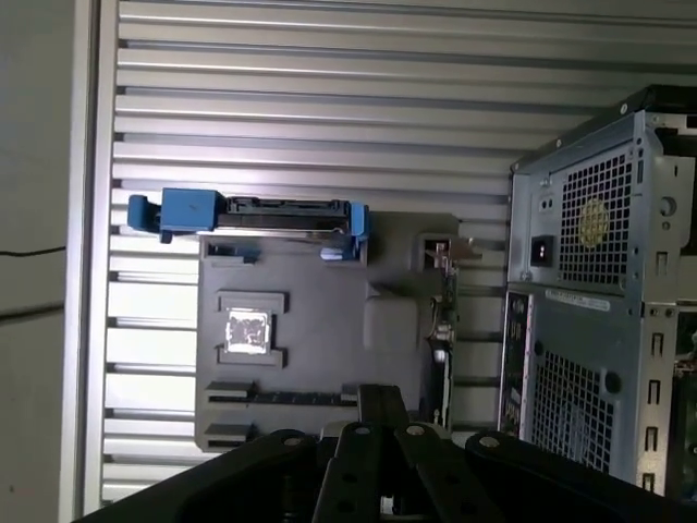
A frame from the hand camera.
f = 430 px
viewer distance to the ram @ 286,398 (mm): 348
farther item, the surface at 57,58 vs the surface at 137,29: surface at 57,58
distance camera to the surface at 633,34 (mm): 363
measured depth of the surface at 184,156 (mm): 365
